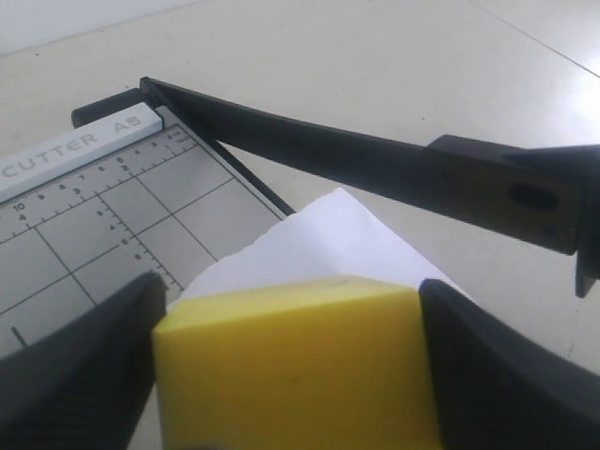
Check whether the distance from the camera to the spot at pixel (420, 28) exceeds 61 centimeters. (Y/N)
N
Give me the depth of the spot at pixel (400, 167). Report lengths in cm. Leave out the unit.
16.3
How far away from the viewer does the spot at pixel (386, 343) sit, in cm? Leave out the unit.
9.8
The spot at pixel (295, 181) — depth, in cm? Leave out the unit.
29.8
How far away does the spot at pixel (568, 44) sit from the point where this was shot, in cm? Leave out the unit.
48.1
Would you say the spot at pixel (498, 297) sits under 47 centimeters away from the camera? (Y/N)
Y
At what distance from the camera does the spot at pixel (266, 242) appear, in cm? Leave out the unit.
21.6
